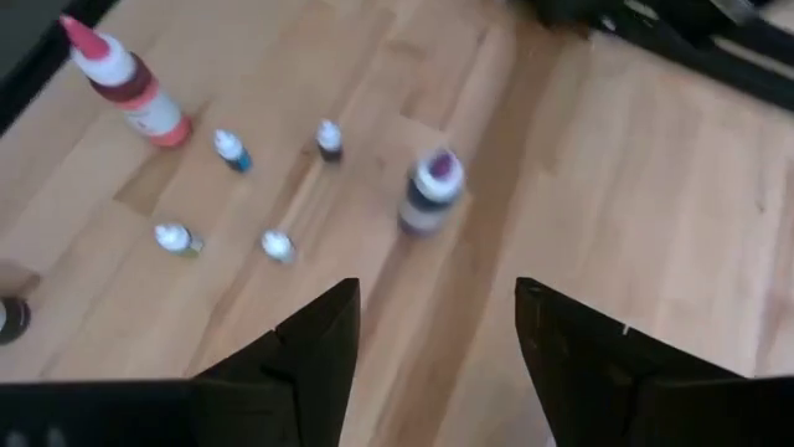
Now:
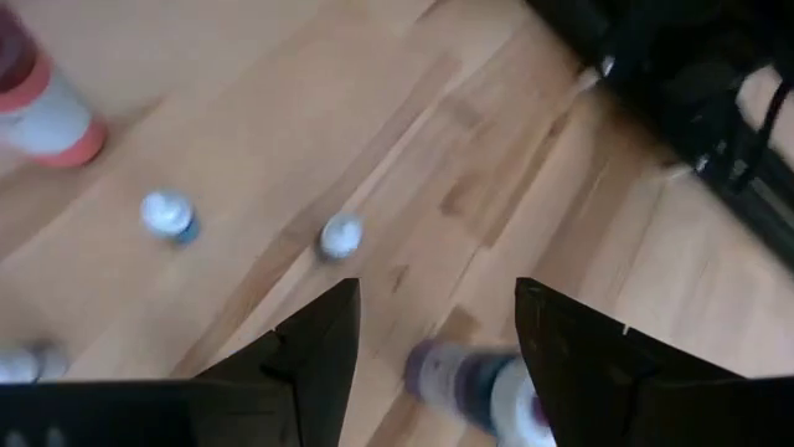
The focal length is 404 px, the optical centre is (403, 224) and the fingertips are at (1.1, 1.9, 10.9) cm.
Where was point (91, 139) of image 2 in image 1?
[182, 127]
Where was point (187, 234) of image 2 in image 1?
[244, 163]
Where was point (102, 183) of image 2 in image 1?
[193, 151]
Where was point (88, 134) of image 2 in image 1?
[180, 124]
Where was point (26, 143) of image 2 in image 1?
[151, 131]
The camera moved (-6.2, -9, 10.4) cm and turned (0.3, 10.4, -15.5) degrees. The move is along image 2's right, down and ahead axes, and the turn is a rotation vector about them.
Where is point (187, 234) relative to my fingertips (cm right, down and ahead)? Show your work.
Same point in image 1: (244, 163)
Lens distortion: small
With the camera's turn undone = (244, 163) rotated by (-0.3, -10.4, 15.5) degrees = (178, 105)
Parallax in y = 105 − 234 = -129 px
Pixels from centre = 105 − 224 = -119 px
Depth = (focal length × move down − pixels from centre × move ahead) / parallax = (404 × (-9) − (-119) × 10.4) / (-129) = (-3636 − (-1237.6)) / (-129) = -2398.4 / (-129) = 18.6 cm
Right of the camera = (x − centre x) × depth / focal length = (187 − 403) × 18.6 / 404 = -9.9 cm
Down from the camera = (y − centre y) × depth / focal length = (234 − 224) × 18.6 / 404 = 0.5 cm
From the fingertips = (right, down, depth) − fingertips = (-9.9, 0.5, 18.6) − (1.1, 1.9, 10.9) = (-11.0, -1.4, 7.7) cm
Between the fingers? no
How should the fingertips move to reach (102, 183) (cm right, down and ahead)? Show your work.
Same point in image 1: (193, 151)
Lens distortion: small
With the camera's turn undone = (193, 151) rotated by (-0.3, -10.4, 15.5) degrees = (122, 75)
Parallax in y = 75 − 183 = -108 px
Pixels from centre = 75 − 224 = -149 px
Depth = (focal length × move down − pixels from centre × move ahead) / parallax = (404 × (-9) − (-149) × 10.4) / (-108) = (-3636 − (-1549.6)) / (-108) = -2086.4 / (-108) = 19.3 cm
Right of the camera ≈ -14.6 cm
Down from the camera ≈ -2.0 cm
From the fingertips = (right, down, depth) − fingertips = (-14.6, -2.0, 19.3) − (1.1, 1.9, 10.9) = (-15.7, -3.9, 8.4) cm
Between the fingers? no
